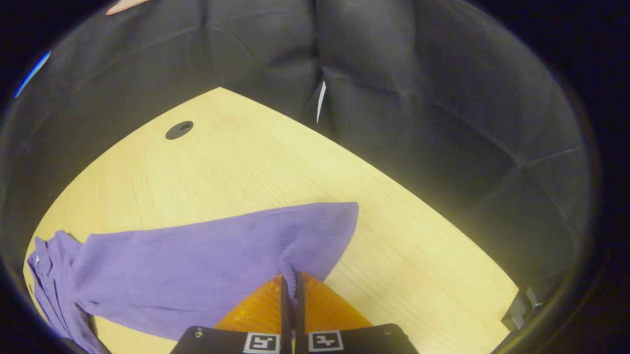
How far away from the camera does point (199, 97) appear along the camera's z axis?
0.375m

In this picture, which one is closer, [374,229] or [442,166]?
[374,229]

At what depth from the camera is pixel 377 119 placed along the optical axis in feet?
1.444

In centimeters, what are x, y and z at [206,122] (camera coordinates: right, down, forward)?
(-16.6, -10.3, 27.4)

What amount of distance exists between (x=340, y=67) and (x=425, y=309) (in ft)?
1.638

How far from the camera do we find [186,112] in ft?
1.046

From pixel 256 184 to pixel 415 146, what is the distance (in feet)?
1.286

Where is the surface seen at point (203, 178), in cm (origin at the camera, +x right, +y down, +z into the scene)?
(-11.4, 0.0, 18.4)

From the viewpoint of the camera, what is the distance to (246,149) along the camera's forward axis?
212mm

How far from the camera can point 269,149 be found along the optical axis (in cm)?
21.0

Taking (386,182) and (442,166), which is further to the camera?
(442,166)

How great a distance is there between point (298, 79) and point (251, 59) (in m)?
0.136

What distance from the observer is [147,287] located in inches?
3.86

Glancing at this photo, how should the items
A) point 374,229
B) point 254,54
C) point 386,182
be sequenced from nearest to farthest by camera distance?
point 374,229
point 386,182
point 254,54

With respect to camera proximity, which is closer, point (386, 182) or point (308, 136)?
point (386, 182)

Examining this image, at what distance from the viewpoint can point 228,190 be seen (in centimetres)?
17.1

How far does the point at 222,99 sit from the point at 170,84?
0.163m

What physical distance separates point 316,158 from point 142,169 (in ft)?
0.790

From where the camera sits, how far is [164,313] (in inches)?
3.34

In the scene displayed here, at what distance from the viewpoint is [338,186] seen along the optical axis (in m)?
0.175

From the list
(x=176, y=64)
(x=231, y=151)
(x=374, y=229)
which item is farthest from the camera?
(x=176, y=64)

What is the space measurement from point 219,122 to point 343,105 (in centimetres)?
31.6

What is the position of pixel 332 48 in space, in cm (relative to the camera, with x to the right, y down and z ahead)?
(5.1, -33.8, 37.5)
